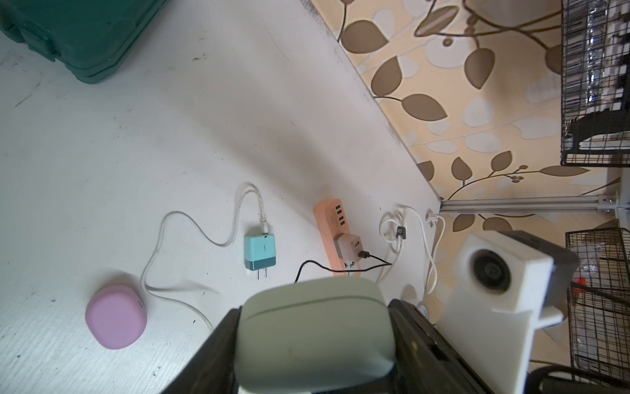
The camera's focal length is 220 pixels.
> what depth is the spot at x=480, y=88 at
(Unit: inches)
Its depth is about 18.4 in.
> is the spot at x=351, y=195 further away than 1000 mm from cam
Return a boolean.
False
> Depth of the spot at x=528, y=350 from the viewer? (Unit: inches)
4.7 in, roughly.
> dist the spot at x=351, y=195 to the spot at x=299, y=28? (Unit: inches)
Around 12.7 in.
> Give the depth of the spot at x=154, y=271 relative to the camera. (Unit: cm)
I'd estimate 25.7 cm.
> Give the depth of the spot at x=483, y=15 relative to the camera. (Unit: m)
0.374 m or so.
